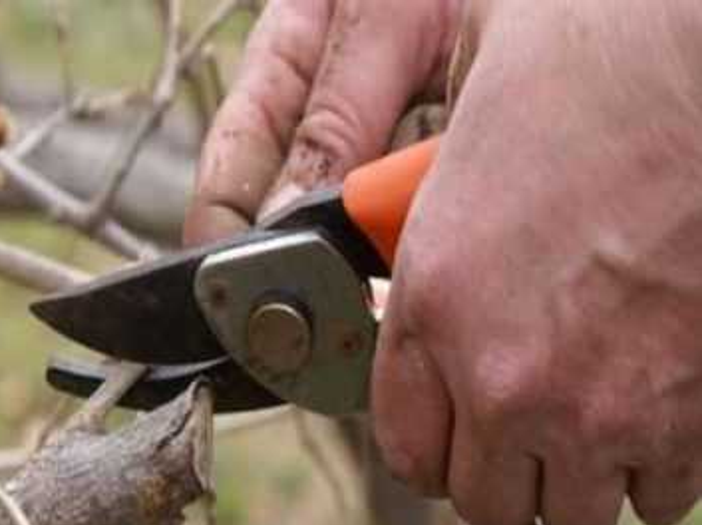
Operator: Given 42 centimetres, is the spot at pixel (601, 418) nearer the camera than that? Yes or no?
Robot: no
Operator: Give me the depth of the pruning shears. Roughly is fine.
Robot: 75 centimetres
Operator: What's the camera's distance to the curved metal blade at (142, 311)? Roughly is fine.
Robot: 76 centimetres
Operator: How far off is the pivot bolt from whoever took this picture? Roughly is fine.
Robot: 76 centimetres
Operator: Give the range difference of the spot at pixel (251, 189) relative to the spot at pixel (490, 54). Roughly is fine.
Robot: 11 centimetres
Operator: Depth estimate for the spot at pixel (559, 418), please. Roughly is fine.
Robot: 72 centimetres
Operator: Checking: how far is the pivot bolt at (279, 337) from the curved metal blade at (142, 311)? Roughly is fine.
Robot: 3 centimetres
